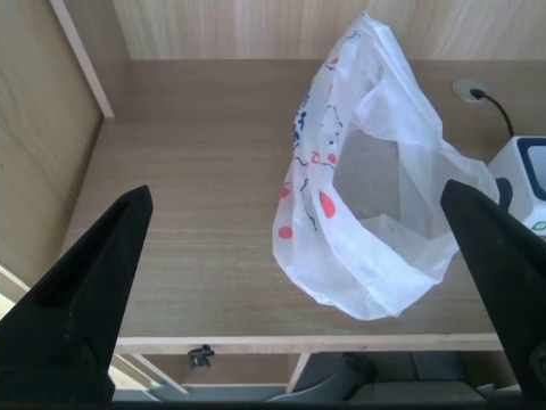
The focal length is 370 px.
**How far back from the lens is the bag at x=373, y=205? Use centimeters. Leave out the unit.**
49

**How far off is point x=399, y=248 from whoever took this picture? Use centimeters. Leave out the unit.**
44

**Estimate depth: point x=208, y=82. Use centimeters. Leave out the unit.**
62

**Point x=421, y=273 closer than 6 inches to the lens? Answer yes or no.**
No

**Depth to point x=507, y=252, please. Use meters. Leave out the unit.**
0.10

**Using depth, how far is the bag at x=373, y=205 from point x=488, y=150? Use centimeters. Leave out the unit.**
21

